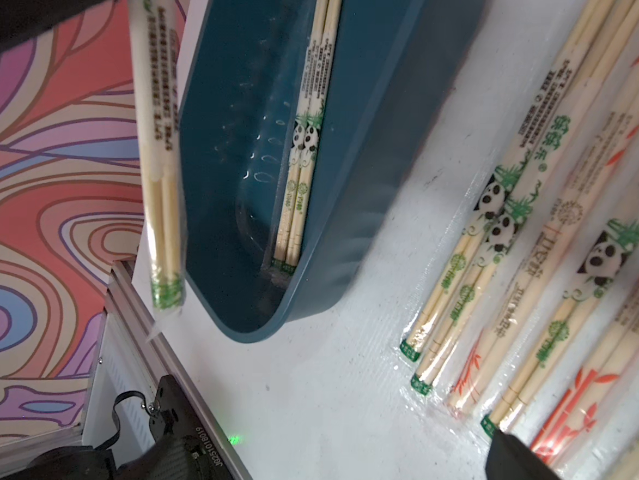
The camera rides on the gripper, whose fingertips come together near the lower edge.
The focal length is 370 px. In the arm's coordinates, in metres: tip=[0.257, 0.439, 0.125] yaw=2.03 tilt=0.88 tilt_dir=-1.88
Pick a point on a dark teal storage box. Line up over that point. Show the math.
Dark teal storage box: at (254, 54)
Where the gripper would land: (489, 380)
Offset right in the image ≈ -0.159 m
Offset up in the image ≈ 0.204 m
Image right, in the arm's axes = (cos(yaw), sin(yaw)) = (cos(2.03), sin(2.03)) = (-0.443, 0.896)
Image up, in the arm's axes = (-sin(yaw), cos(yaw)) = (-0.896, -0.443)
Move = offset right × image right + offset up × image up = -0.159 × (-0.443, 0.896) + 0.204 × (-0.896, -0.443) = (-0.112, -0.233) m
Goal = tip + move = (0.257, 0.439) + (-0.112, -0.233) = (0.145, 0.206) m
Distance to move = √((-0.112)² + (-0.233)²) = 0.259 m
Lined up already (within 0.02 m)? 0.259 ≥ 0.02, so no
